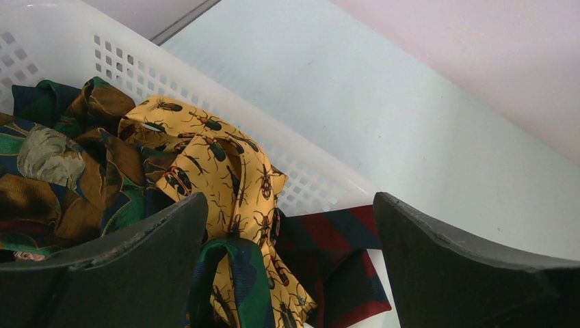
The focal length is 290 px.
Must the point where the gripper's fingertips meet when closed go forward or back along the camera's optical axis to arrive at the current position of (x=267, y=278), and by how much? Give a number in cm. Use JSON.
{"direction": "forward", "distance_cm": 5.2}

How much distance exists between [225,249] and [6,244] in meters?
0.12

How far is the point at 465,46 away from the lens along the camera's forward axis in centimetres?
50.1

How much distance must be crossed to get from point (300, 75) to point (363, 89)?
0.10m

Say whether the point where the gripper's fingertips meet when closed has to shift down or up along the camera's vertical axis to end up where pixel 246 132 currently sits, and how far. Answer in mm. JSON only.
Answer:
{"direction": "up", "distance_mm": 44}

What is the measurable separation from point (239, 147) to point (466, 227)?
0.35 metres

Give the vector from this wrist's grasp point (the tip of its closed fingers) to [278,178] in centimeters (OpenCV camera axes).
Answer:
(-0.9, -0.7, 9.1)

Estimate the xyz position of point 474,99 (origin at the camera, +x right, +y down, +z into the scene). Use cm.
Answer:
(34.1, -12.2, 54.6)

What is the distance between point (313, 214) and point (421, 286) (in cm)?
18.1

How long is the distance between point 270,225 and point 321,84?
267 millimetres

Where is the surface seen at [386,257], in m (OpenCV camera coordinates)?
(0.041, 0.041, 0.129)

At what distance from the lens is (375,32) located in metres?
0.54

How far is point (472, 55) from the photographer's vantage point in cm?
50.7

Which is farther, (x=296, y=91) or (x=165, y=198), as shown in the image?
(x=296, y=91)

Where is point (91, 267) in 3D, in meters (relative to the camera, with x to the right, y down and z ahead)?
(-0.045, 0.023, 0.064)

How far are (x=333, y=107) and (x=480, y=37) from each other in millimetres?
291

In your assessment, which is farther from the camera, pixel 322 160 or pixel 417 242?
pixel 322 160

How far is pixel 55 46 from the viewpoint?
0.24 meters

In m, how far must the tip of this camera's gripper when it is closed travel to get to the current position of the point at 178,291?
0.06

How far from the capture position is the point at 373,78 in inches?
18.85

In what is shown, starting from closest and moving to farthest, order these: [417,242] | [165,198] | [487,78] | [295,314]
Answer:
[417,242]
[165,198]
[295,314]
[487,78]

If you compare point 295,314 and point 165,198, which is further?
point 295,314

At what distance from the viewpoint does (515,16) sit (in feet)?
1.45

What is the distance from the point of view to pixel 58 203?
8.31 inches

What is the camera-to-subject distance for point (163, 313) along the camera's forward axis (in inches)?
3.96

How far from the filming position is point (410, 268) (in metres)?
0.10

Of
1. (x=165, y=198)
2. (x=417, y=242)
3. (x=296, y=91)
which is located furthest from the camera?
(x=296, y=91)
